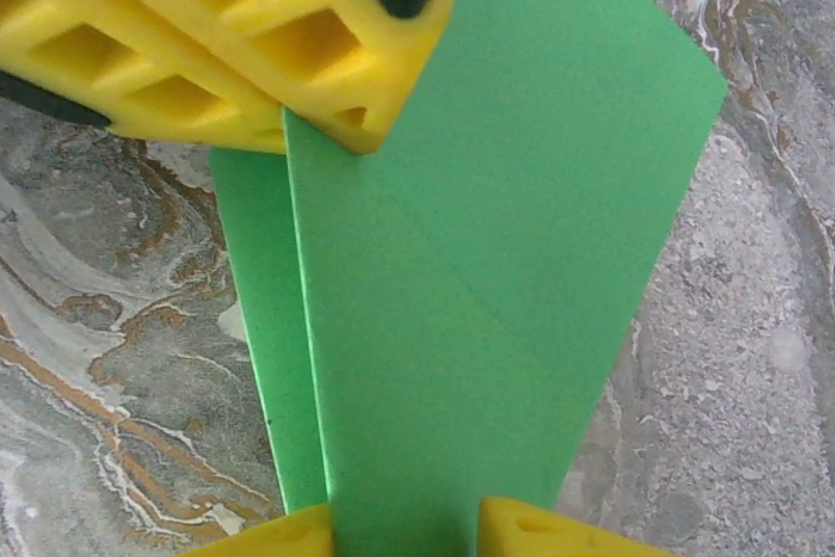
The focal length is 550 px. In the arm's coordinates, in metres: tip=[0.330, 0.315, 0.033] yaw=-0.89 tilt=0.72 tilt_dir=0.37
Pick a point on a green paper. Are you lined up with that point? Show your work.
Green paper: pixel (261, 243)
Where the gripper would land, going straight down: (415, 528)
Offset right in the image ~ -0.028 m
Offset up in the image ~ 0.053 m
Image right, in the arm's axes = (cos(yaw), sin(yaw)) = (cos(-0.89), sin(-0.89)) = (0.629, -0.777)
Image up, in the arm's axes = (-sin(yaw), cos(yaw)) = (0.777, 0.629)
Move = offset right * image right + offset up * image up = -0.028 * (0.629, -0.777) + 0.053 * (0.777, 0.629) = (0.024, 0.055) m
New position = tip + move = (0.330, 0.315) + (0.024, 0.055) = (0.354, 0.370) m
Distance to move = sqrt(0.024**2 + 0.055**2) = 0.060 m
Lined up (within 0.02 m)? 0.060 >= 0.02, so no
